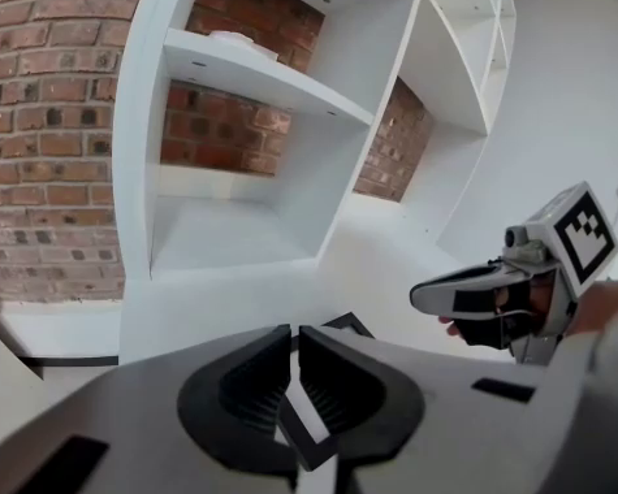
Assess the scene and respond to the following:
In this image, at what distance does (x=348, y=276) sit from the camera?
36.4cm

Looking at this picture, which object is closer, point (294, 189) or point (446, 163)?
point (294, 189)

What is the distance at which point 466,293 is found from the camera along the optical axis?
13.8cm

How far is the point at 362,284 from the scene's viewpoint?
0.36 m

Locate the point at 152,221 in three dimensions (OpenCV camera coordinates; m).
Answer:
(-0.231, -0.034, 0.239)

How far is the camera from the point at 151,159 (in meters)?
0.17

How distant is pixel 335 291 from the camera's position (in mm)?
312

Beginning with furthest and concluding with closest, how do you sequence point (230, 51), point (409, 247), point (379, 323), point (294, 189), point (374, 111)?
point (409, 247) → point (294, 189) → point (379, 323) → point (374, 111) → point (230, 51)

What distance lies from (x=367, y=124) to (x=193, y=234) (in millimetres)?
305

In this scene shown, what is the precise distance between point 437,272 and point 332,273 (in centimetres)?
40.7

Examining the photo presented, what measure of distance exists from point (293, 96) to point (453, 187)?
811 millimetres

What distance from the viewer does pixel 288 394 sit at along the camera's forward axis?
15.1cm

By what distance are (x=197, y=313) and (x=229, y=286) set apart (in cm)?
5.8

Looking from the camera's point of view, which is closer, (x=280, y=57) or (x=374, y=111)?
(x=374, y=111)

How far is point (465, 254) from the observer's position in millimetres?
721

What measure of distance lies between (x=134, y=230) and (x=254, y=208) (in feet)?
0.94

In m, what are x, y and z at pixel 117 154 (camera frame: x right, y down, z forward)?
(-0.158, -0.075, 0.109)

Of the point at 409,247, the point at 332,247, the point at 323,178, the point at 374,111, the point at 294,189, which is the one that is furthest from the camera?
the point at 409,247

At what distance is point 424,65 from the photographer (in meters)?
0.35

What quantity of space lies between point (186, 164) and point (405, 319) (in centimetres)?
56.2

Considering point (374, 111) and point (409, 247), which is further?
point (409, 247)

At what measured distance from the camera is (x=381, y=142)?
28.32 inches

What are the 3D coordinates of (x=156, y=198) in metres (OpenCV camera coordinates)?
(-0.278, -0.086, 0.292)
